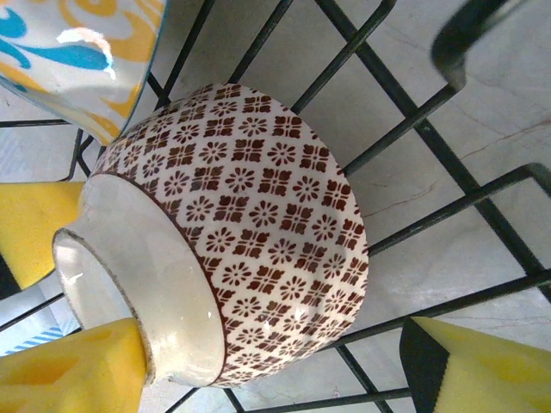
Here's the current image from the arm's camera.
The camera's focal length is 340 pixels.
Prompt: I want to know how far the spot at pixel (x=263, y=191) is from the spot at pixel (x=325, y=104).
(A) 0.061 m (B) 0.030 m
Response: A

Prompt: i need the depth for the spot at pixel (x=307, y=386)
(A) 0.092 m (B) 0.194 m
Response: B

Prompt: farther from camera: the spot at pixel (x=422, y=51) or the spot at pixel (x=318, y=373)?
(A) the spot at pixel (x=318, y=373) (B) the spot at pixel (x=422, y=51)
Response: A

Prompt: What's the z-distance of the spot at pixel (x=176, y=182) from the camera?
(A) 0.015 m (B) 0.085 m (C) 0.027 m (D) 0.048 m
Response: B

